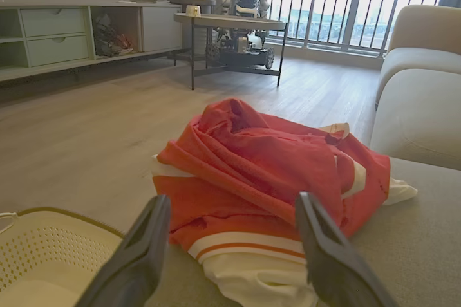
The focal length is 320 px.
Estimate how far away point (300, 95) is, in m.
2.291
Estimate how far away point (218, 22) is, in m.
1.997
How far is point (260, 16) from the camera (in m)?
2.779
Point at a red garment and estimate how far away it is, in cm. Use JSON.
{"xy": [246, 157], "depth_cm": 25.9}
